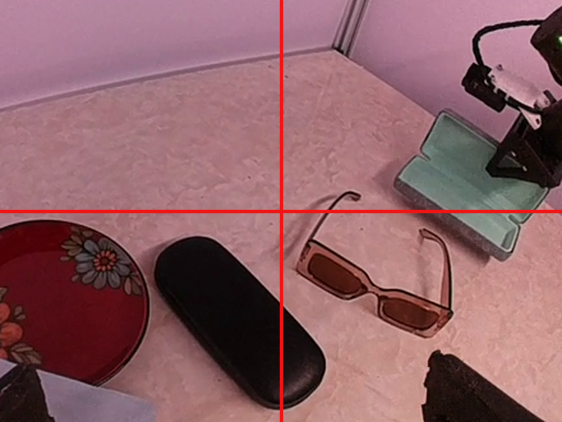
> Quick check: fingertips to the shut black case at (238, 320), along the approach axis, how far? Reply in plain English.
Counting only the direction the gripper points, the shut black case at (238, 320) is ahead of the jaw tips by 17.1 centimeters.
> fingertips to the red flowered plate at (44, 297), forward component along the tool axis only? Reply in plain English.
For the fingertips to be even with the red flowered plate at (44, 297), the arm must advance 18.0 centimeters.
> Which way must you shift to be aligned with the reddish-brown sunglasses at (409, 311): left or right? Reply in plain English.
Compared with the jaws, the reddish-brown sunglasses at (409, 311) are off to the right.
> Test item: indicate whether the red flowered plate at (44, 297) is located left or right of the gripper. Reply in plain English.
Relative to my fingers, the red flowered plate at (44, 297) is on my left.
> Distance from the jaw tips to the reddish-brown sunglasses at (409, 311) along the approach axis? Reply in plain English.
The along-axis distance from the fingertips to the reddish-brown sunglasses at (409, 311) works out to 20.4 centimeters.
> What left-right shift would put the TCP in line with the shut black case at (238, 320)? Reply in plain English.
To be in line with the shut black case at (238, 320), the fingertips should slide 0.6 centimeters to the right.
